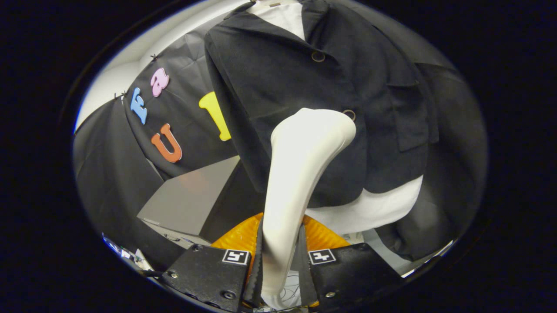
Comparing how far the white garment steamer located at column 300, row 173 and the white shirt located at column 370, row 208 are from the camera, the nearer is the white garment steamer.
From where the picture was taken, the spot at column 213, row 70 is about 9 inches away.
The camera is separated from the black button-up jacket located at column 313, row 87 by 7 inches.
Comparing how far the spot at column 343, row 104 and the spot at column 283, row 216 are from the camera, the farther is the spot at column 343, row 104.
